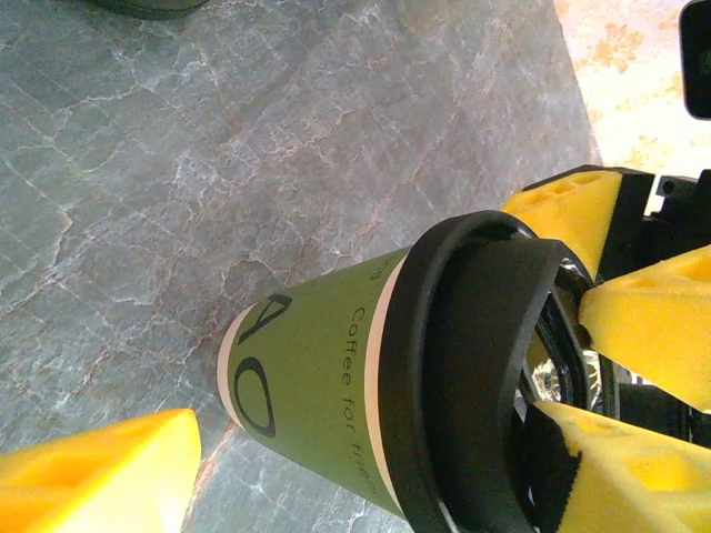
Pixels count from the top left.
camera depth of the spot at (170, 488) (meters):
0.08
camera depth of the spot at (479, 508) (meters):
0.08
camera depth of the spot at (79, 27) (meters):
0.15
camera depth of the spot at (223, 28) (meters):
0.19
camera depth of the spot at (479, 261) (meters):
0.10
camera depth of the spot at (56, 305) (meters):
0.14
